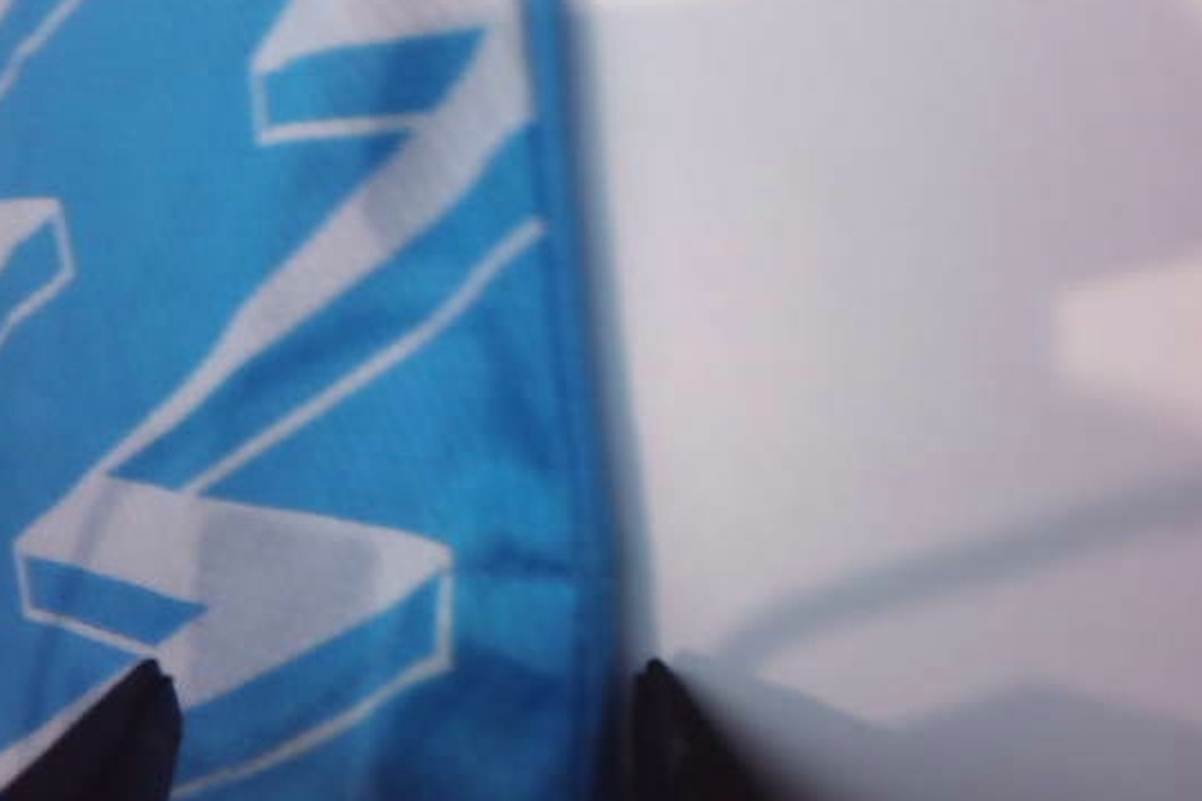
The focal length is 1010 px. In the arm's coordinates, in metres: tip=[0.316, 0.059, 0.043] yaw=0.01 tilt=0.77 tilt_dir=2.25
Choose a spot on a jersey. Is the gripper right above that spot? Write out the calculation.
Jersey: at (182, 330)
Spot straight below the gripper: (516, 649)
Offset right in the image ≈ -0.060 m
Offset up in the image ≈ 0.035 m
Image right, in the arm's axes = (cos(yaw), sin(yaw)) = (cos(0.01), sin(0.01)) = (1.000, 0.010)
Image up, in the arm's axes = (-sin(yaw), cos(yaw)) = (-0.010, 1.000)
Move = offset right × image right + offset up × image up = -0.060 × (1.000, 0.010) + 0.035 × (-0.010, 1.000) = (-0.060, 0.034) m
Goal = tip + move = (0.316, 0.059) + (-0.060, 0.034) = (0.256, 0.093) m
Distance to move = √((-0.060)² + 0.034²) = 0.069 m
Lined up (within 0.02 m)? 0.069 ≥ 0.02, so no
